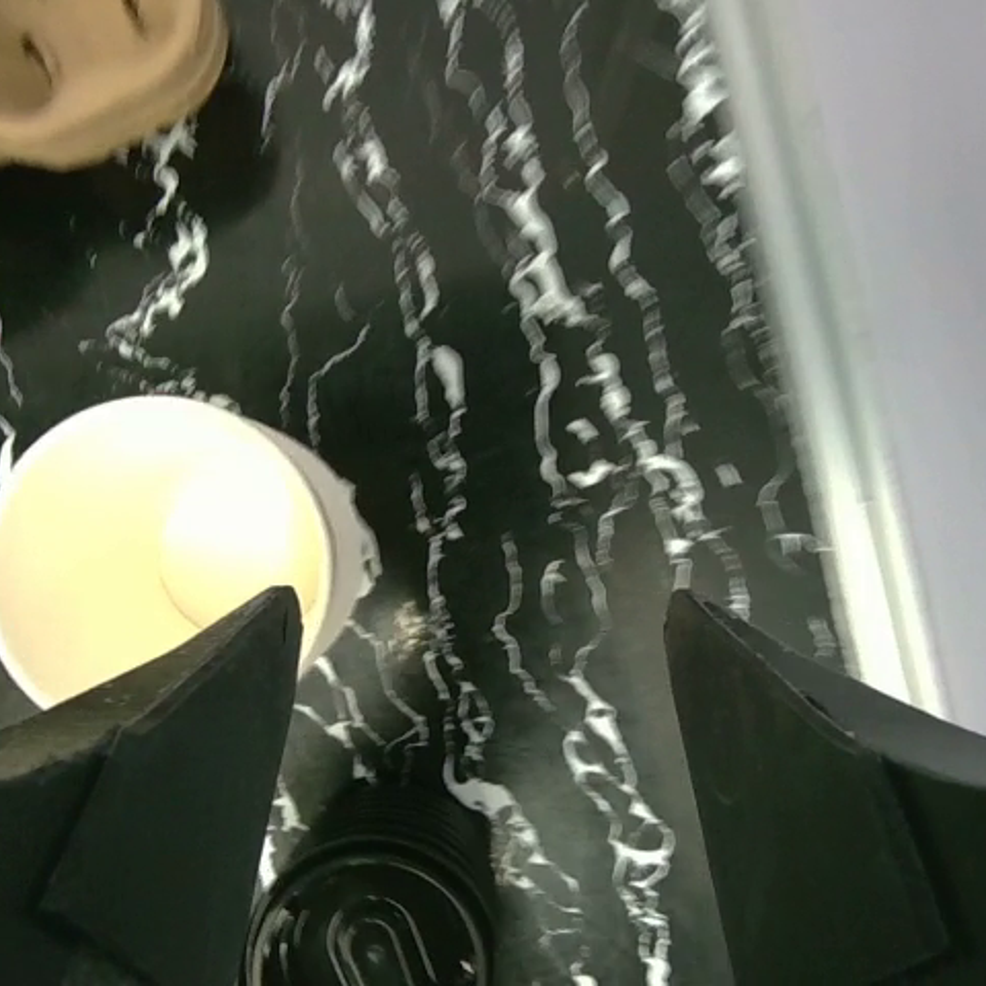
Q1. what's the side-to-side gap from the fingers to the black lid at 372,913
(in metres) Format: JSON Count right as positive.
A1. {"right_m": -0.040}

